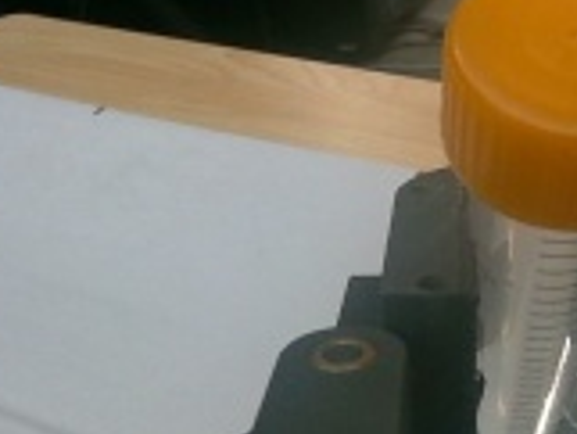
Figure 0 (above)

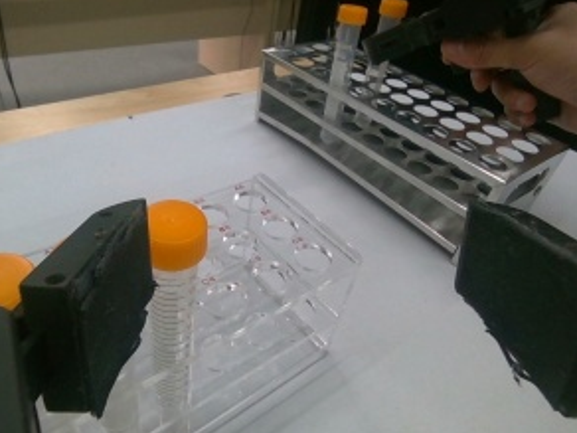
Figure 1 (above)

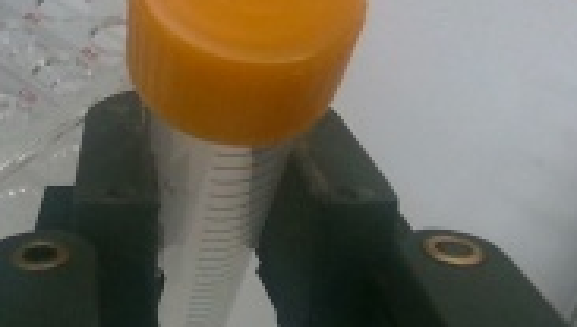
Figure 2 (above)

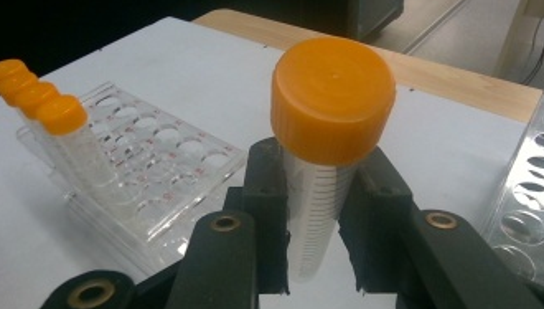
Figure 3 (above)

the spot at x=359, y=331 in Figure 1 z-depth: 25.6 centimeters
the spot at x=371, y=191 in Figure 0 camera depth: 37.0 centimeters
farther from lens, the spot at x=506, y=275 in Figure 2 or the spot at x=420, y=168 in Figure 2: The spot at x=420, y=168 in Figure 2
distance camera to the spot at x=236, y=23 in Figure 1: 165.9 centimeters
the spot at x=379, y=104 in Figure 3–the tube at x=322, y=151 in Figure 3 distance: 1.3 centimeters
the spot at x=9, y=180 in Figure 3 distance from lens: 33.0 centimeters
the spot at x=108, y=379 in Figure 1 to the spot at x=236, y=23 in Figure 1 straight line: 177.8 centimeters
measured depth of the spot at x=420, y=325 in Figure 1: 26.7 centimeters
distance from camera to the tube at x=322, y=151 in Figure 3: 6.6 centimeters
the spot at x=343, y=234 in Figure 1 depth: 32.4 centimeters
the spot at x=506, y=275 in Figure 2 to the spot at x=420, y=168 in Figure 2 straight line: 20.6 centimeters
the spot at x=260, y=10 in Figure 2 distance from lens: 6.2 centimeters
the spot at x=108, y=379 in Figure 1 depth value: 7.1 centimeters
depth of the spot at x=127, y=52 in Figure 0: 56.3 centimeters
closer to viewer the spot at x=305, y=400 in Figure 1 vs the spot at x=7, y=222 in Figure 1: The spot at x=305, y=400 in Figure 1
